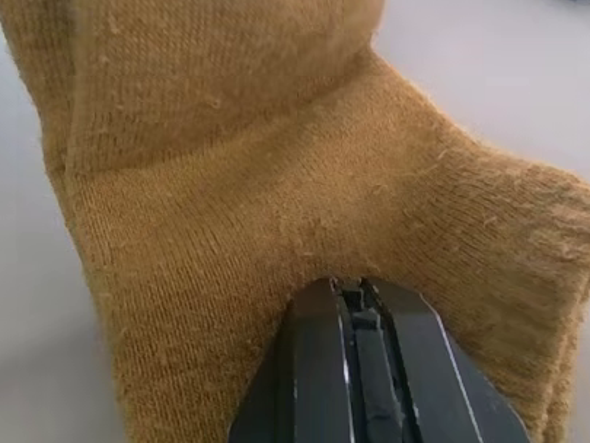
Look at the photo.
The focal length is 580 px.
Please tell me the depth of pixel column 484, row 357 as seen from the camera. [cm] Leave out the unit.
8.9
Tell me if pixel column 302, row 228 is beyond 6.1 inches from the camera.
no
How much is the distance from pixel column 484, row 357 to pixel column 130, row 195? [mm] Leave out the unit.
64
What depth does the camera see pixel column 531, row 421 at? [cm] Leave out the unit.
8.3
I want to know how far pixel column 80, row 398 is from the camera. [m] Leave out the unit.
0.093
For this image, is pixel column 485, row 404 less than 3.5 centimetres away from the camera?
no
